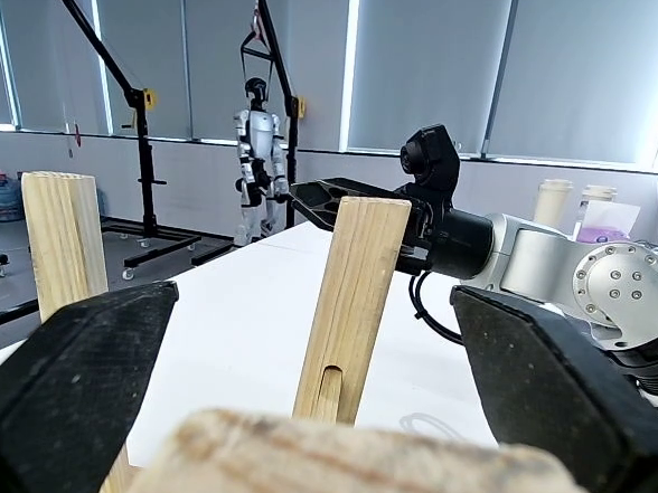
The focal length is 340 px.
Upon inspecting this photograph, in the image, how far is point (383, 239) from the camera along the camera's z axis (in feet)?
0.453

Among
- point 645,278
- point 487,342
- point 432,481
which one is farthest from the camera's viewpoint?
point 645,278

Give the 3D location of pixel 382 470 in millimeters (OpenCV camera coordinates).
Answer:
(10, 40, 59)

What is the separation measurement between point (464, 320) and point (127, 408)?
8.4 centimetres

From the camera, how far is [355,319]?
0.142m

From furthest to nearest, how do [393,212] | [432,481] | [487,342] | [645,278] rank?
[645,278], [393,212], [487,342], [432,481]

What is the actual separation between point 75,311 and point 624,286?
0.294 meters

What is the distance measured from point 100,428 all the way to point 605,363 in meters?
0.091

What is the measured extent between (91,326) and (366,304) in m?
0.100

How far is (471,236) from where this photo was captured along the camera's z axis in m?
0.253

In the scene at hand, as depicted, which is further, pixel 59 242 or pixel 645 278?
pixel 645 278

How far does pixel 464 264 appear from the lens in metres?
0.255

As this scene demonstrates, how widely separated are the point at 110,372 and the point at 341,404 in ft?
0.342

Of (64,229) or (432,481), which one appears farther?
(64,229)

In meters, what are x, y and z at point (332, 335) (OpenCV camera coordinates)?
(0.002, 0.039, 0.144)

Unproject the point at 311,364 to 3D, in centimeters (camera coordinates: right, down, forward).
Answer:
(-0.8, 5.2, 14.7)

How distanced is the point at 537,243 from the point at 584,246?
0.096 feet

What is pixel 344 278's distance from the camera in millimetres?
142

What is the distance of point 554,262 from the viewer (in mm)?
241

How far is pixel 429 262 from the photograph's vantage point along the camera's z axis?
0.255 meters

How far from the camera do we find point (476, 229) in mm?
256

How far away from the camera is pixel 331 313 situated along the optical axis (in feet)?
0.470

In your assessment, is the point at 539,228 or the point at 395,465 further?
the point at 539,228
